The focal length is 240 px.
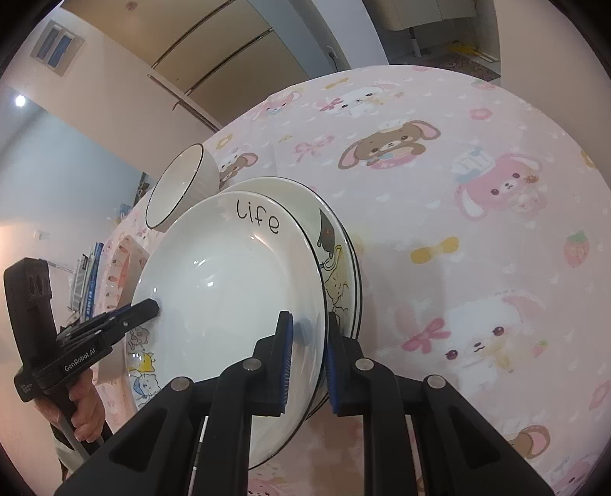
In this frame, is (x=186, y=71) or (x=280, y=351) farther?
(x=186, y=71)

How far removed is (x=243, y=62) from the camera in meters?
0.812

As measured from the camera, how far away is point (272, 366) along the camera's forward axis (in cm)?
7.7

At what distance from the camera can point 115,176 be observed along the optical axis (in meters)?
2.351

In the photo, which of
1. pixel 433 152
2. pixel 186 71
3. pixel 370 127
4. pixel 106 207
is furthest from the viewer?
pixel 106 207

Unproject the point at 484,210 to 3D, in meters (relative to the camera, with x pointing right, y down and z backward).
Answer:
(0.126, -0.028, -0.130)

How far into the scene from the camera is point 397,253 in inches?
5.99

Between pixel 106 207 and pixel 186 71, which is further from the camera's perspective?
pixel 106 207

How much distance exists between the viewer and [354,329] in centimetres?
11.2

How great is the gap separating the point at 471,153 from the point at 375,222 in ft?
0.345

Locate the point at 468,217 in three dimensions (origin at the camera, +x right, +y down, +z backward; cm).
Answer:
(11.3, -2.2, -13.5)

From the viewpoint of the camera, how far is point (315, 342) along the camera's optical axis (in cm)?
10.1

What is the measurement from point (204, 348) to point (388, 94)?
1.018ft

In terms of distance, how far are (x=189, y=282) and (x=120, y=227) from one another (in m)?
0.546

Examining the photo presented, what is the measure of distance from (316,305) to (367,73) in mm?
306

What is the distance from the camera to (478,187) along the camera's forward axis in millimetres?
137

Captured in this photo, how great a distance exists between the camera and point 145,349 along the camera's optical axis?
171 millimetres

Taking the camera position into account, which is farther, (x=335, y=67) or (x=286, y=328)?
(x=335, y=67)

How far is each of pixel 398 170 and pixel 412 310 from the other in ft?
0.362

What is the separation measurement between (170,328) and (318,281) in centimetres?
16.2

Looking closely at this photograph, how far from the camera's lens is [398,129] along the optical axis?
7.47 inches

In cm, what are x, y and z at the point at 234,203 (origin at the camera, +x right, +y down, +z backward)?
(-5.3, -3.4, -17.2)

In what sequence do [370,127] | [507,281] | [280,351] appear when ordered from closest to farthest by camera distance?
[280,351] → [507,281] → [370,127]
